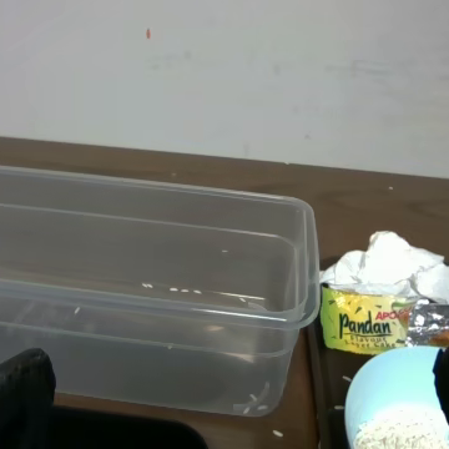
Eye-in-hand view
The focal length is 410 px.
Q: To set a cup down right next to the tissue, which side of the image should it go on, left or right?
A: right
Q: If you swept your gaze across the photo from one side edge to the other, which edge, right or left, should you start from to reach the tissue as early as possible?
A: right
